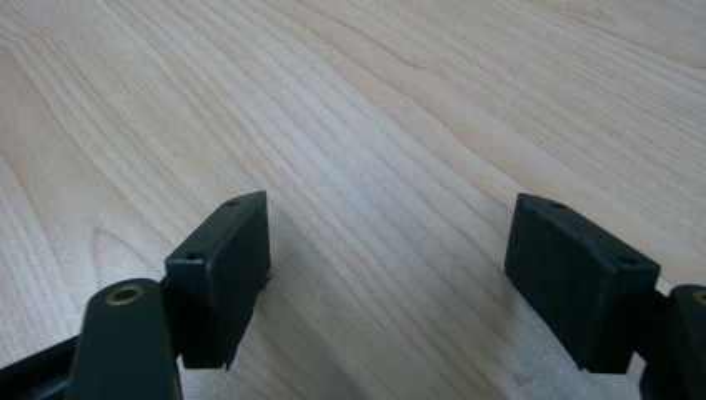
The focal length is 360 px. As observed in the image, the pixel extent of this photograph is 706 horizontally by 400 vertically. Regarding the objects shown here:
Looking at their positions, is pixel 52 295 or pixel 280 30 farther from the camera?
pixel 280 30

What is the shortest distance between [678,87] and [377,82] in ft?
0.407

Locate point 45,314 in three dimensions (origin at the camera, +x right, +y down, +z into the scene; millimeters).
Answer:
(-84, 31, 99)

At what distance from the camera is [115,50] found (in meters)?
0.153

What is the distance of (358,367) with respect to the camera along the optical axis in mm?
94

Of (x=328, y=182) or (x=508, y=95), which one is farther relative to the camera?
(x=508, y=95)

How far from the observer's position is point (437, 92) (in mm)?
144

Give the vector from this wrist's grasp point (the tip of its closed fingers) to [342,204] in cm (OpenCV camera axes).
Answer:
(-1.2, -0.5, 0.6)

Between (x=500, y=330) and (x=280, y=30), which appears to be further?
(x=280, y=30)

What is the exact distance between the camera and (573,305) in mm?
69

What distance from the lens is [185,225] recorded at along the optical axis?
11.3 centimetres

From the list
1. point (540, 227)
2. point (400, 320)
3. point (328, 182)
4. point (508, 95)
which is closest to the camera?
point (540, 227)

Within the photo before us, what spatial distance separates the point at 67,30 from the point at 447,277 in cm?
19.0

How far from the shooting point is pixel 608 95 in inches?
5.72

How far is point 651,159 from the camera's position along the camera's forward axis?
0.426 feet

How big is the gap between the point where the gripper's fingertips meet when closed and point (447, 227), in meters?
0.021

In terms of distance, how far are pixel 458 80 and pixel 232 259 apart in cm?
11.8

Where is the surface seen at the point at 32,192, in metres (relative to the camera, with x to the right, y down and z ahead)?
(-0.105, -0.002, 0.117)

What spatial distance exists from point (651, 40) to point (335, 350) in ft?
0.629

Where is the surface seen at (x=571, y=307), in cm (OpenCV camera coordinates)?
(4.2, 2.1, 6.9)

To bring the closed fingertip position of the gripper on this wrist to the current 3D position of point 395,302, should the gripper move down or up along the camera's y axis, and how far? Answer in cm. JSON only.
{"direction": "down", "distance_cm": 2.3}

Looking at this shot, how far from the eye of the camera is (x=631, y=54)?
0.158 m

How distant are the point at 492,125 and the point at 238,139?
0.308 feet

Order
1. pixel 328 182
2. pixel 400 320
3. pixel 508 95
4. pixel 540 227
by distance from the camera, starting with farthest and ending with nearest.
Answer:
1. pixel 508 95
2. pixel 328 182
3. pixel 400 320
4. pixel 540 227

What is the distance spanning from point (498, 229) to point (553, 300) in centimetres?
4.2

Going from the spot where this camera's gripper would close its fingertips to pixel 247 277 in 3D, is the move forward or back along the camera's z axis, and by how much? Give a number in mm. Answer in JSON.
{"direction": "back", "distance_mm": 33}

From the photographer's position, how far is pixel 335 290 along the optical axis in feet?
0.341
